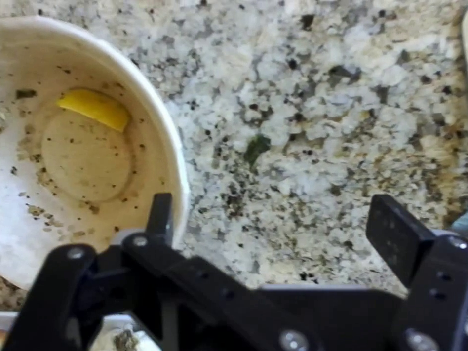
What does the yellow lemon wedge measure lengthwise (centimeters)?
about 5.3 centimeters

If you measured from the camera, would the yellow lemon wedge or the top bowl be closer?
the yellow lemon wedge

